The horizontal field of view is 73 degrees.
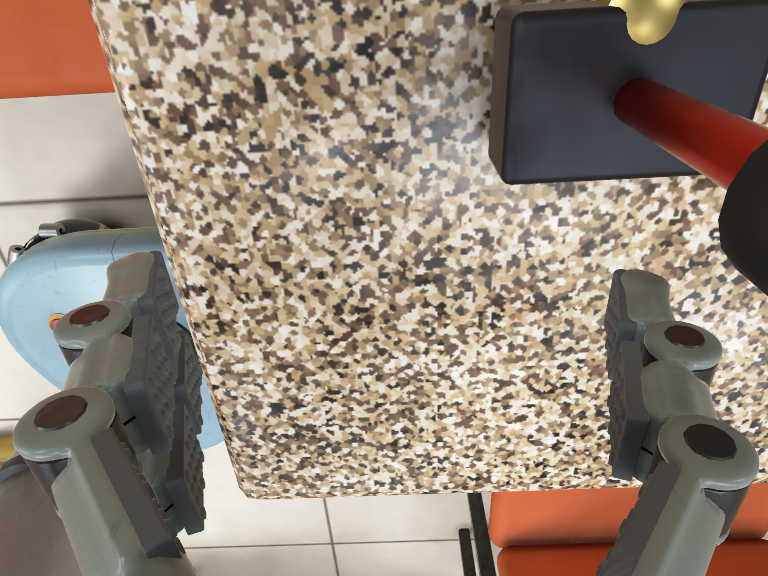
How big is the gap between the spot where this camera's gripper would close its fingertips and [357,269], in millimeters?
136

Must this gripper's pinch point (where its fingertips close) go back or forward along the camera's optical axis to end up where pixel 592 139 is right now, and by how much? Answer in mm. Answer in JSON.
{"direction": "forward", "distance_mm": 43}

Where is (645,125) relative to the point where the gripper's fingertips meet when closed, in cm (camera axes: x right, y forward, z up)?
(7.9, 1.4, 5.6)

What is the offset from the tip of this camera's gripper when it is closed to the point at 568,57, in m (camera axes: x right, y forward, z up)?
(0.060, 0.029, 0.083)

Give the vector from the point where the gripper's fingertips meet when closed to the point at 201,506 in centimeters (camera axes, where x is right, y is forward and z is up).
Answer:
(-4.2, -3.3, -4.2)

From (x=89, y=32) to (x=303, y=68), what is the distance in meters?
0.321

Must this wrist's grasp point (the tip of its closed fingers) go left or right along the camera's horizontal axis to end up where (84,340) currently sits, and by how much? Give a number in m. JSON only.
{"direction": "left", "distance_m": 0.062}

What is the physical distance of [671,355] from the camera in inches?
4.23

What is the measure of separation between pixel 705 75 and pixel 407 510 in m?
1.585

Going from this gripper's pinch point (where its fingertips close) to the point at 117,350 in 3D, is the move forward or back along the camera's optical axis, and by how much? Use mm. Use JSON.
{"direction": "back", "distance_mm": 47}

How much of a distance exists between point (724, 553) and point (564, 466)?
62.1cm

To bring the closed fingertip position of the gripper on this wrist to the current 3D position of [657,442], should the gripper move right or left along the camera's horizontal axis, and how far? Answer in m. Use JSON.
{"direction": "right", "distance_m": 0.047}

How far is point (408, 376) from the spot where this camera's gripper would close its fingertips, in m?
0.181

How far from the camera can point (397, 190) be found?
0.840 feet

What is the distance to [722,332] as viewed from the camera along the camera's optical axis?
0.301m

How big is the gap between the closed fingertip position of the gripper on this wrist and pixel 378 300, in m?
0.145

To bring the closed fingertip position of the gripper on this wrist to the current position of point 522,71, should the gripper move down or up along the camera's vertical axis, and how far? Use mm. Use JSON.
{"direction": "up", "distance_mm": 80}

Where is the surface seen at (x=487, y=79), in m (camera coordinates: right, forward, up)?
(0.046, 0.229, 0.092)

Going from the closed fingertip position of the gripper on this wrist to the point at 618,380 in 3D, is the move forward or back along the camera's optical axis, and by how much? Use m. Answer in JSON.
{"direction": "back", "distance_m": 0.037}

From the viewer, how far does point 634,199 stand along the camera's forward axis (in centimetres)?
25.8
